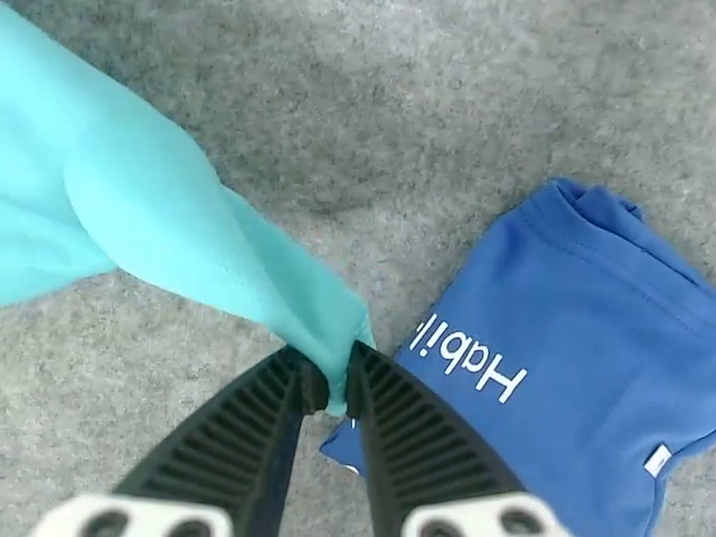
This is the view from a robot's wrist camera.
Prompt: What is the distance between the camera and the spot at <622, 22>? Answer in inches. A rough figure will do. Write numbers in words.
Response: eight inches

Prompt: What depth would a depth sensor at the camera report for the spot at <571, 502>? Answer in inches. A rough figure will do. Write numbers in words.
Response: nine inches

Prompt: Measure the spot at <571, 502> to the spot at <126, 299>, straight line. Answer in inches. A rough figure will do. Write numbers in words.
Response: nine inches

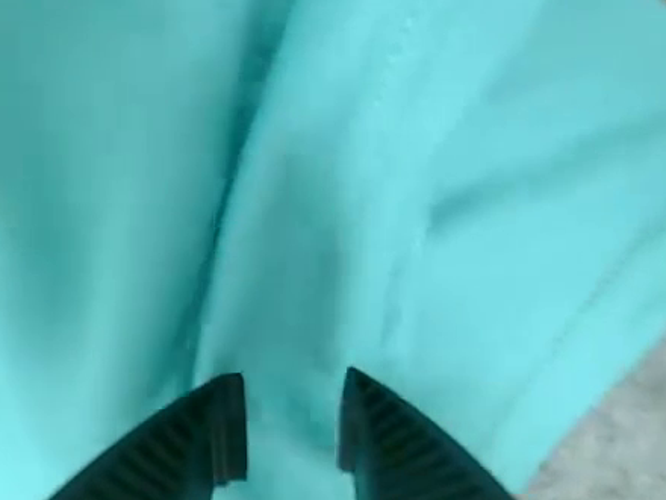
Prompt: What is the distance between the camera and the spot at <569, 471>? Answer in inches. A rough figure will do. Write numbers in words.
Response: six inches

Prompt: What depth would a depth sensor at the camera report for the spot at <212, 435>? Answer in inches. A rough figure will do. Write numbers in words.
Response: four inches

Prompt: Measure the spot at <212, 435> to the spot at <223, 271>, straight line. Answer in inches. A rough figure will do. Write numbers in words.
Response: one inch

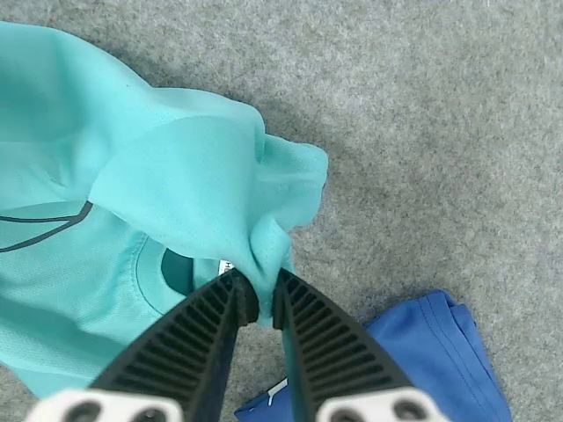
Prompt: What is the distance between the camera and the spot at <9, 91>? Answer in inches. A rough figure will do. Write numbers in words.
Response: seven inches

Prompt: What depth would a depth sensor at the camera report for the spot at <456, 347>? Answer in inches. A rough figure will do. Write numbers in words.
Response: eleven inches

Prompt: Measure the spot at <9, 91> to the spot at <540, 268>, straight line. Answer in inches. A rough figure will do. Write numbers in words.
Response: fourteen inches

